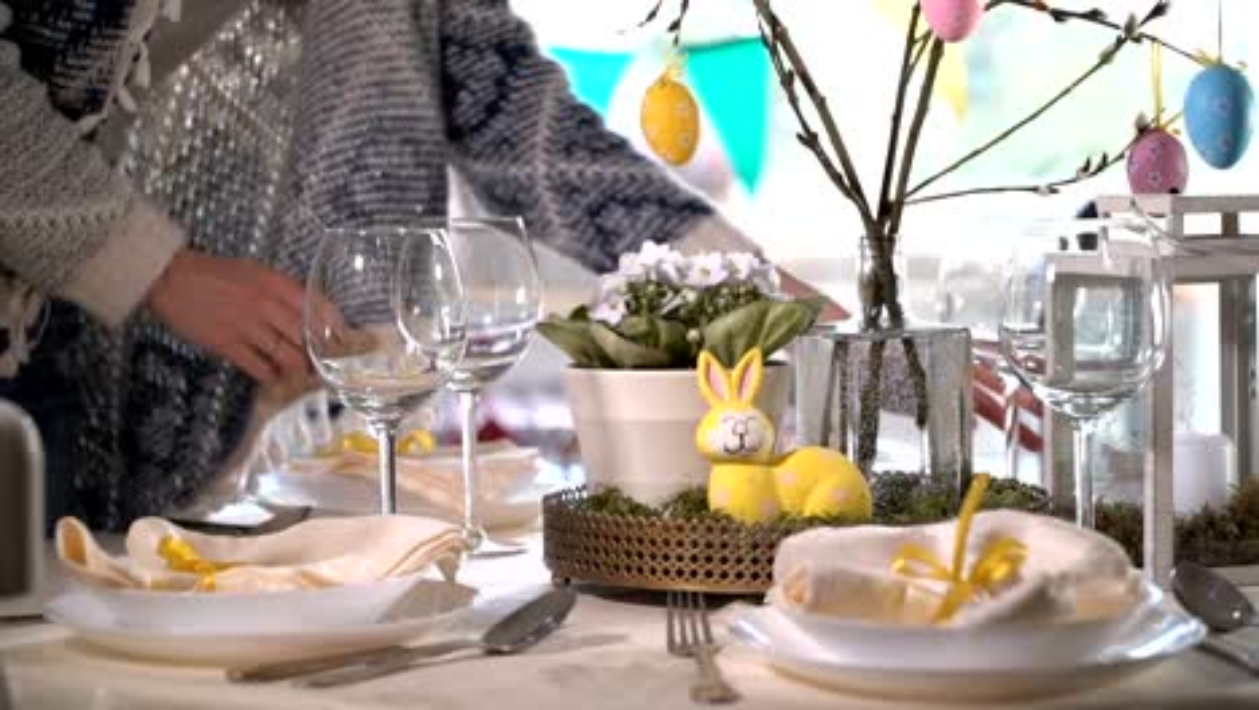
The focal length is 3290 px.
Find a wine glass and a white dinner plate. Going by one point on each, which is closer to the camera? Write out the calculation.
Wine glass: at (490, 326), depth ~ 224.8 cm
White dinner plate: at (961, 671), depth ~ 168.7 cm
Compare the depths: 168.7 < 224.8
Closer to the camera: white dinner plate
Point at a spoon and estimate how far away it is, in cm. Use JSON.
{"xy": [404, 657], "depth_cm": 182.4}
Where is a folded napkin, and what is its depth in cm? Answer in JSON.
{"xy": [262, 555], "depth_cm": 203.8}
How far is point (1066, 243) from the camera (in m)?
2.05
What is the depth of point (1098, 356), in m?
2.00
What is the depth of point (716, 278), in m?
2.21
